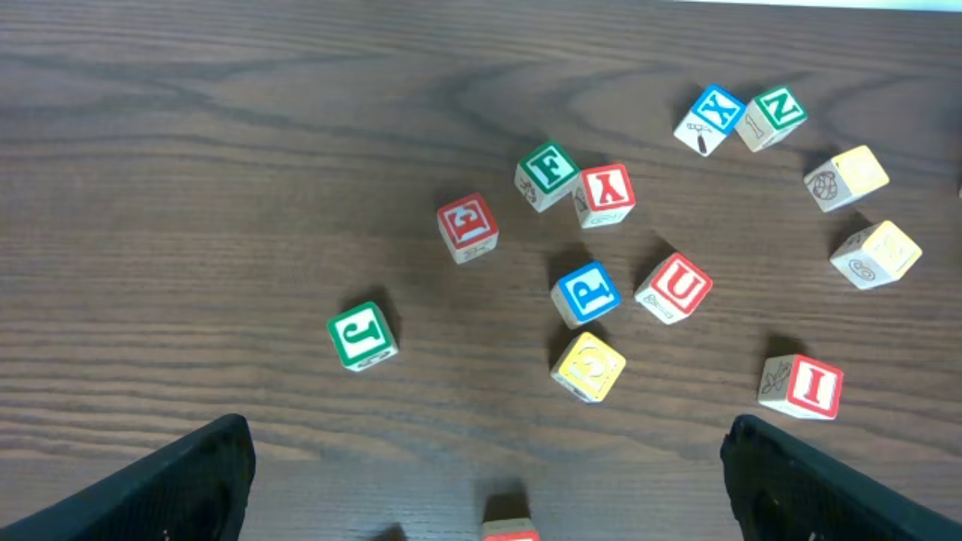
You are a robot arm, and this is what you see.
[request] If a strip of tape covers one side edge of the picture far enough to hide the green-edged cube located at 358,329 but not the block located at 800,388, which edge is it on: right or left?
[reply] left
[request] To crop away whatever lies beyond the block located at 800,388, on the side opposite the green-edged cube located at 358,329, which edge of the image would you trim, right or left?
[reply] right
